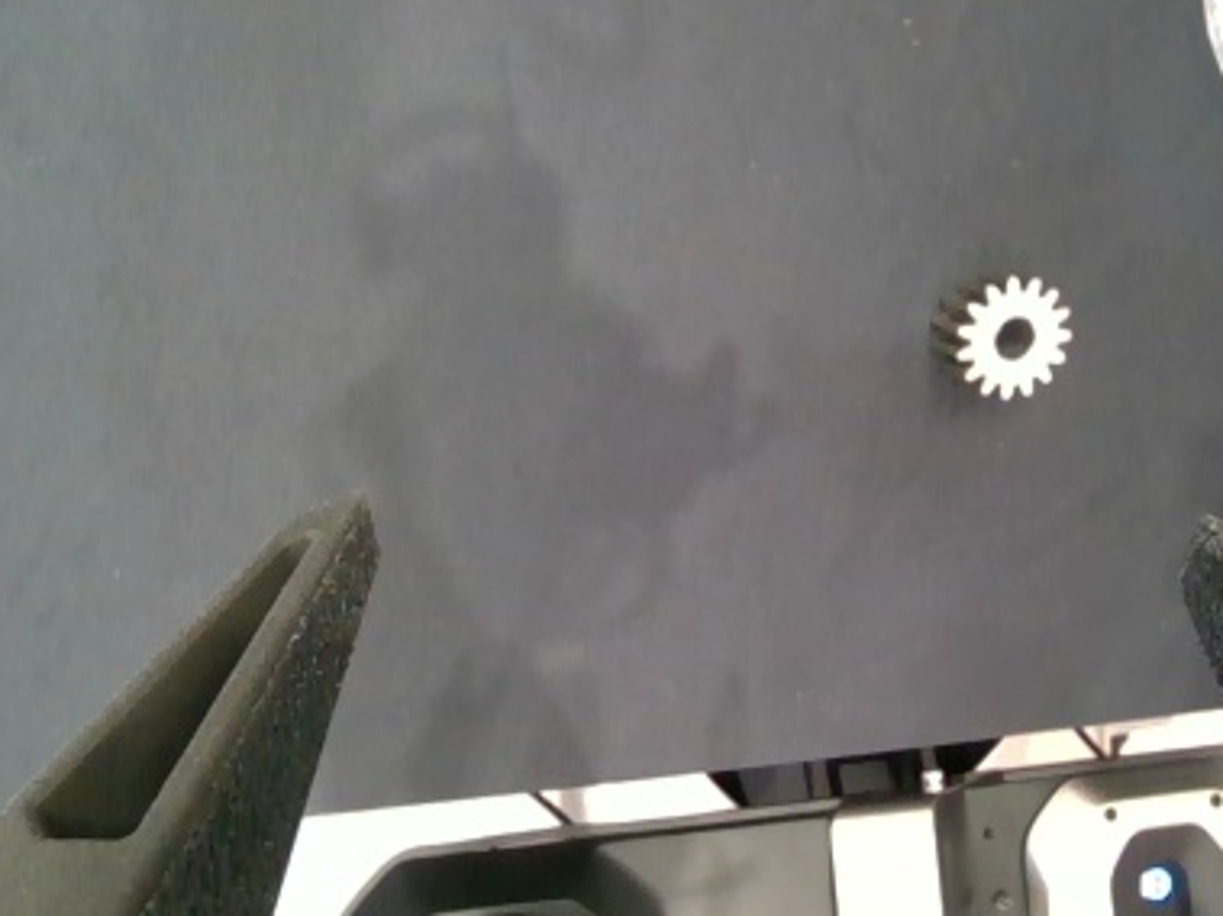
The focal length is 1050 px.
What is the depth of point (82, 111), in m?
0.307
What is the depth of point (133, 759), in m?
0.085
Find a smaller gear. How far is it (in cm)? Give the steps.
Location: (998, 330)
Edges: (951, 358), (1067, 319)
Apparent size = √((1067 - 951)² + (358 - 319)²) = 122 px
Physical size ≈ 4.3 cm
Depth = focal length · physical size / apparent size = 1050 · 4.3 / 122 = 37.0 cm
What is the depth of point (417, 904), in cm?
45.6
